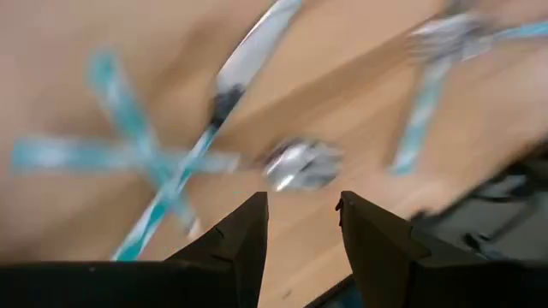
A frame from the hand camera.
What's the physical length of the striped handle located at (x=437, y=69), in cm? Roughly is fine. 10 cm
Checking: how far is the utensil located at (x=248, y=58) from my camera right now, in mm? 160 mm
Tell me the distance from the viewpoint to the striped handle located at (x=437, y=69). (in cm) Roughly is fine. 22 cm
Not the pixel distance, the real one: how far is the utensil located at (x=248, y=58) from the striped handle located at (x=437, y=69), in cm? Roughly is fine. 15 cm
